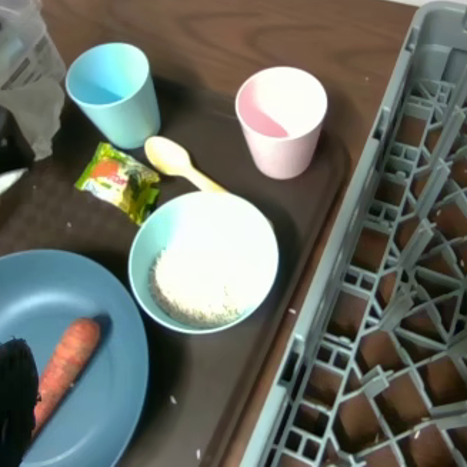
Which side of the image would the carrot move toward on its way to the bowl at pixel (209,224), the left or the right?
Answer:
right
which way does the carrot move in the image to get to the bowl at pixel (209,224), up or down?
Answer:
up
